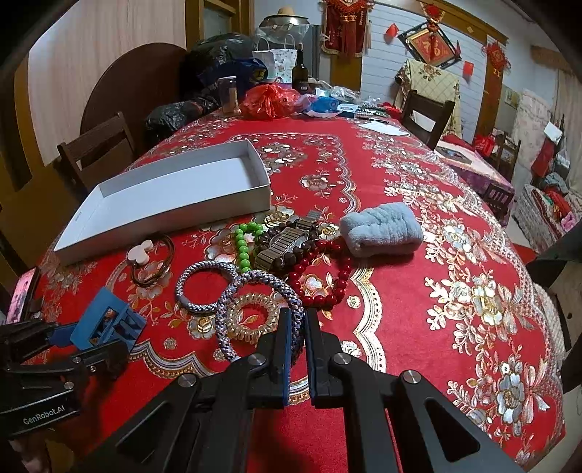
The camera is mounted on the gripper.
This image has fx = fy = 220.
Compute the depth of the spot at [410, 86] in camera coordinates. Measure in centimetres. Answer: about 178.6 centimeters
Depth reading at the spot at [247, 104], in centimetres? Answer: about 66.2 centimeters
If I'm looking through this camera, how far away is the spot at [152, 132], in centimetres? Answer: about 72.1 centimeters
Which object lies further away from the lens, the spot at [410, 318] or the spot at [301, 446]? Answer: the spot at [410, 318]
